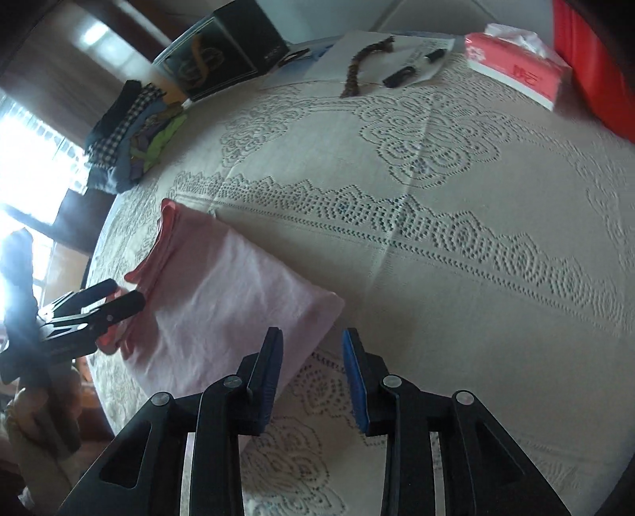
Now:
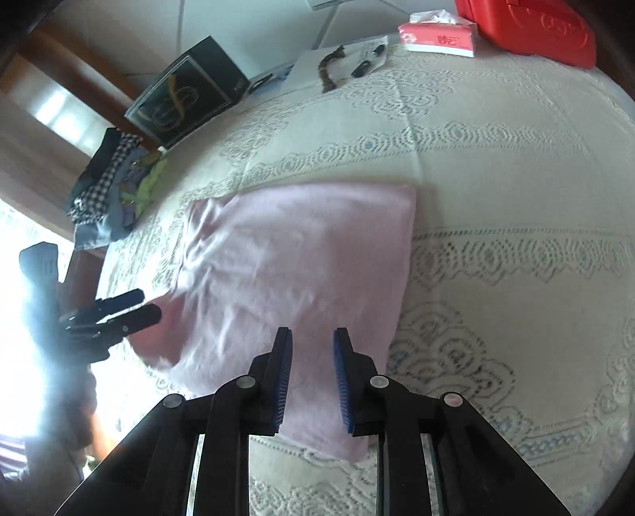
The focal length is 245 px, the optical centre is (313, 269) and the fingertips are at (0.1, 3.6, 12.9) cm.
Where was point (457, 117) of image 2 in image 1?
[476, 207]
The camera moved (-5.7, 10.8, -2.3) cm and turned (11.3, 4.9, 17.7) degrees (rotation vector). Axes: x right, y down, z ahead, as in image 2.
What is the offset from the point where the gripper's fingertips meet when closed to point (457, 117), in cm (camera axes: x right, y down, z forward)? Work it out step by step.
Same point in image 1: (476, 207)
Lens distortion: too large to triangulate
Estimated depth ≈ 18.0 cm
Right of the camera ≈ 14.5 cm
Down from the camera ≈ -15.4 cm
From the fingertips = (right, down, depth) - fingertips = (14.5, -15.4, 18.0) - (0.1, 3.6, 12.9) = (14.4, -19.0, 5.1) cm
Between the fingers? no
